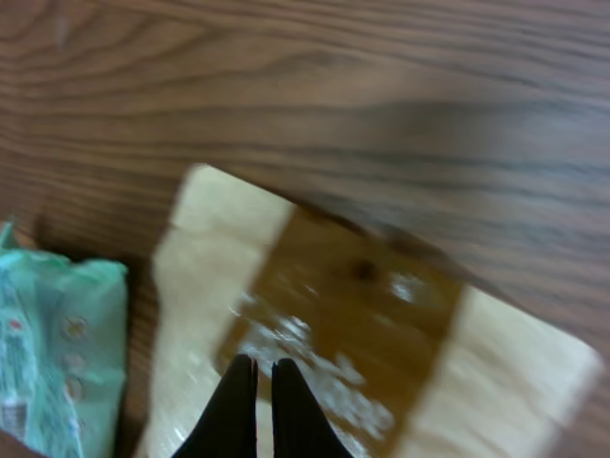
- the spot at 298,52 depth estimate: 16 cm.
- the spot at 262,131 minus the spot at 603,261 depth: 3 cm.
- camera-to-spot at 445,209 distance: 15 cm.
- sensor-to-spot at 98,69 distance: 19 cm.
